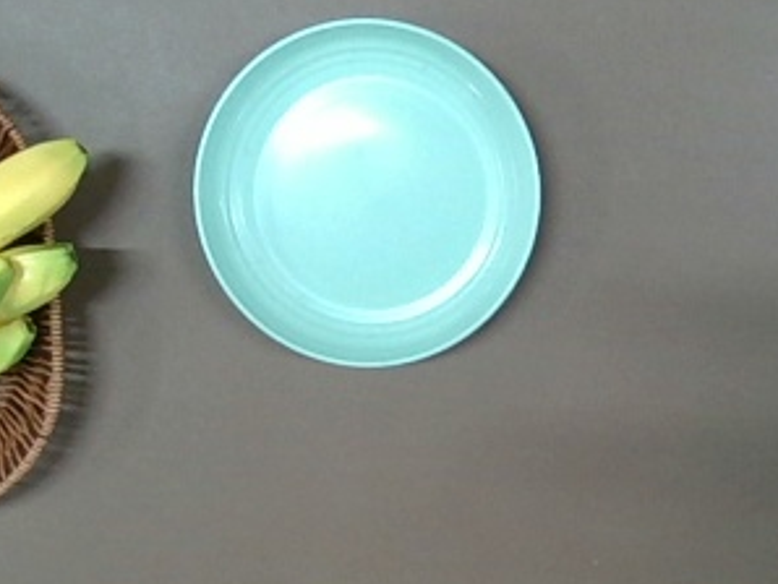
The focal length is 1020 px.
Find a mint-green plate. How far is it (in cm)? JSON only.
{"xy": [369, 175], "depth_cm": 59.4}
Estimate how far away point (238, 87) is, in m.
0.571
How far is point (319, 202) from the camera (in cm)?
59.7
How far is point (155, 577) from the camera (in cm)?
64.7
